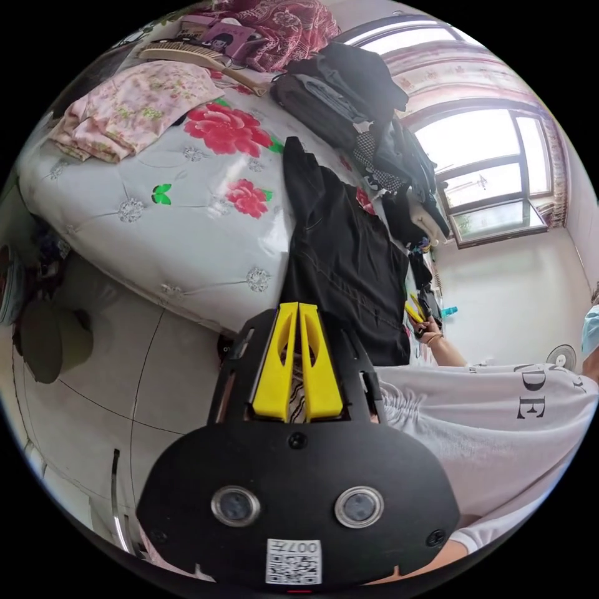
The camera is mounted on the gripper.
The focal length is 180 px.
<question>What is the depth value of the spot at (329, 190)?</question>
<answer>Approximately 0.373 meters.</answer>
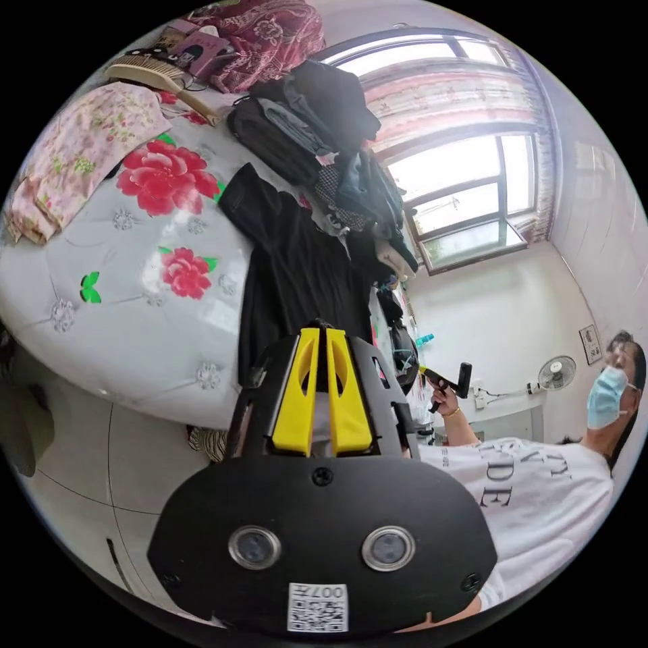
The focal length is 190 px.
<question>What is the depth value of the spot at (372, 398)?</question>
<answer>Approximately 0.077 meters.</answer>
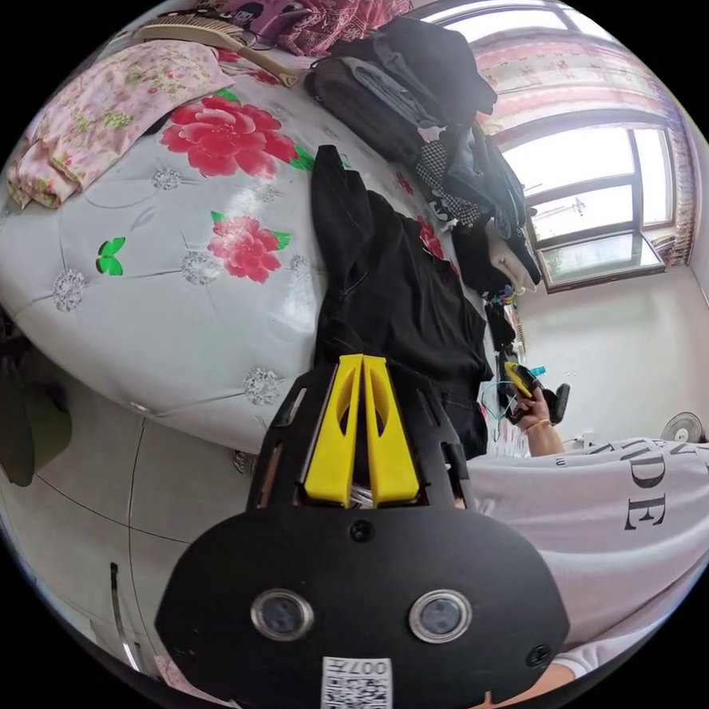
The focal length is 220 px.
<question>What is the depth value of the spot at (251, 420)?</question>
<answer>Approximately 0.189 meters.</answer>
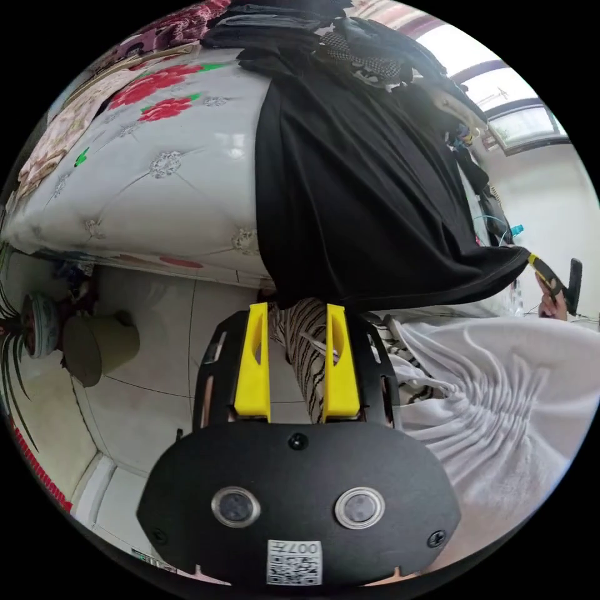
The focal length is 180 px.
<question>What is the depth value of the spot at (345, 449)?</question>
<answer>Approximately 0.044 meters.</answer>
